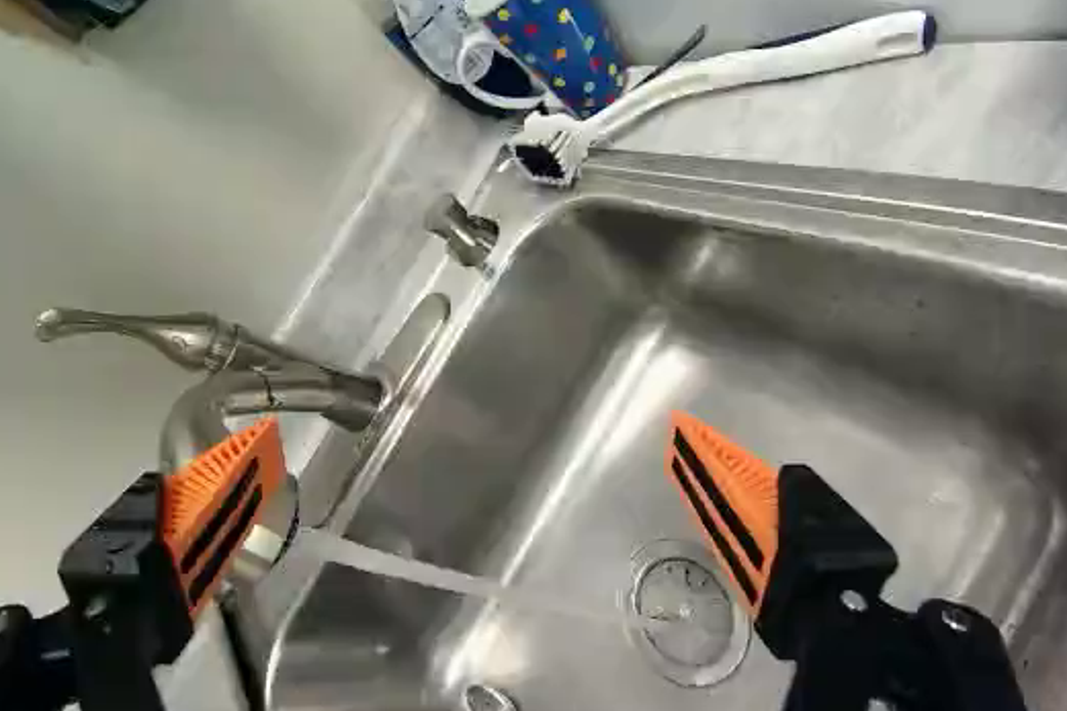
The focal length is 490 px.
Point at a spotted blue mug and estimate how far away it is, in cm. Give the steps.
Pixel: (535, 7)
Edge pixels: (458, 66), (592, 1)
Size in pixels = √((592 - 458)² + (66 - 1)²) = 149 px
Real size ≈ 11.6 cm
Distance from the camera = focal length × real size / size in pixels = 490 × 11.6 / 149 = 38.1 cm
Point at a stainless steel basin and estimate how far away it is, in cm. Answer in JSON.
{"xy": [893, 335], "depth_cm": 31.7}
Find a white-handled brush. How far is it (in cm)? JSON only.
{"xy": [553, 142], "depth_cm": 40.1}
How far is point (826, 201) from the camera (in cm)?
28.4
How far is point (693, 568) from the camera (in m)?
0.435
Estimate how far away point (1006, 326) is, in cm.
24.5
